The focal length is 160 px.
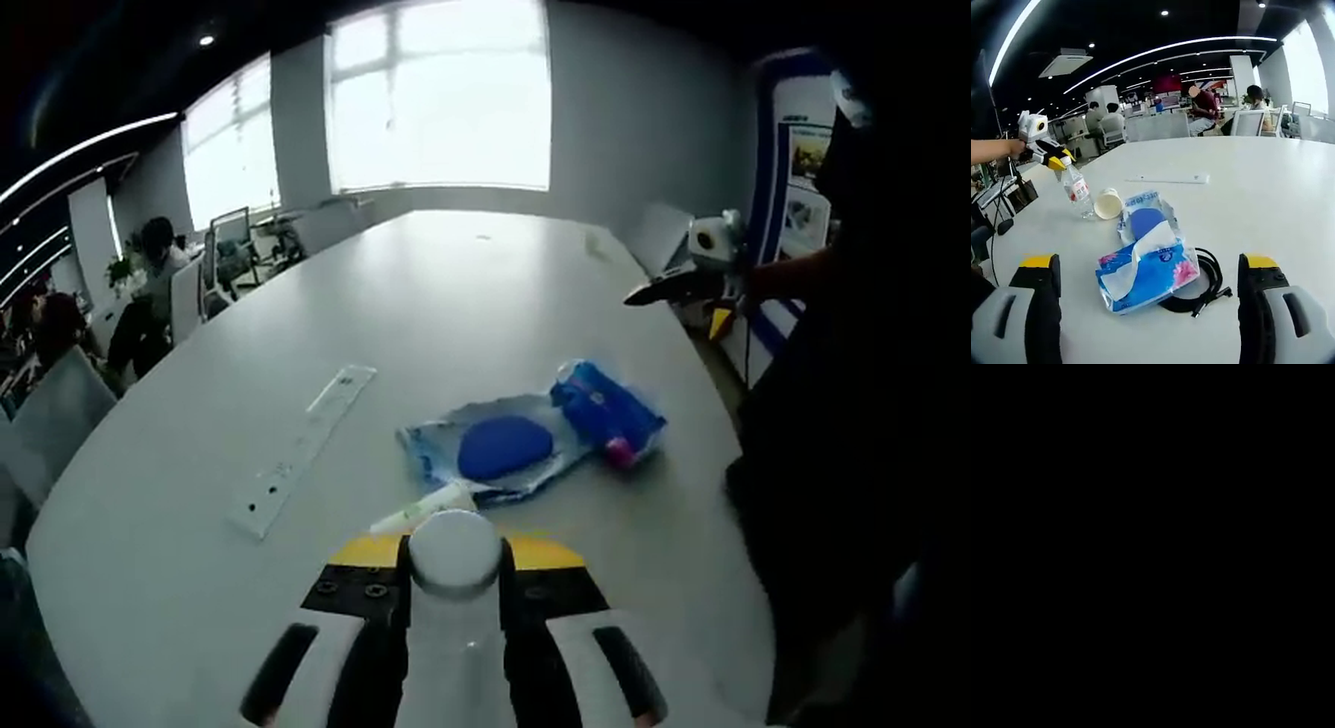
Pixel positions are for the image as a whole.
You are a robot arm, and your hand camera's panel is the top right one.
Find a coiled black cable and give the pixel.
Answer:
(1207, 282)

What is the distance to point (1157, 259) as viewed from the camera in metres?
0.21

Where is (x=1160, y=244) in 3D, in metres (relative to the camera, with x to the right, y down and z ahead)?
(0.010, 0.083, 0.204)

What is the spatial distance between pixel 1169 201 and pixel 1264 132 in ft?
5.44

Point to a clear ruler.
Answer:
(1166, 179)

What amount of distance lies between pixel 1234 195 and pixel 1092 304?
41.0 cm

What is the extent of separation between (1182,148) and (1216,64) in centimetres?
562.2

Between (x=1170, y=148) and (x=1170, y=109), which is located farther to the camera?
(x=1170, y=109)

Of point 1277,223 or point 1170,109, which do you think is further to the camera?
point 1170,109

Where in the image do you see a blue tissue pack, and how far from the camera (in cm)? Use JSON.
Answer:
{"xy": [1147, 275], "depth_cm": 19.8}

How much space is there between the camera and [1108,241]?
1.104 feet

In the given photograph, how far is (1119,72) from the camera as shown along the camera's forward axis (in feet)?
14.69

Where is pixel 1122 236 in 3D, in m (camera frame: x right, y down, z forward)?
(-0.065, 0.118, 0.326)

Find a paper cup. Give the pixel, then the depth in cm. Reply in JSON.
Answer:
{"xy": [1106, 203], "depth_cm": 39.8}

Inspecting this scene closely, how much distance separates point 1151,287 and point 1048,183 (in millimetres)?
2293

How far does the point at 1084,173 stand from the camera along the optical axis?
0.82m

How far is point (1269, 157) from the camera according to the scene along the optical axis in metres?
0.56

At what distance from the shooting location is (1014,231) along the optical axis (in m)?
0.42

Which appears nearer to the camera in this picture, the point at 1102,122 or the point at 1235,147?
the point at 1235,147

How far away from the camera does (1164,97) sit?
10.232 ft

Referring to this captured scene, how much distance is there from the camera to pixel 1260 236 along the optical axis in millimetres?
253
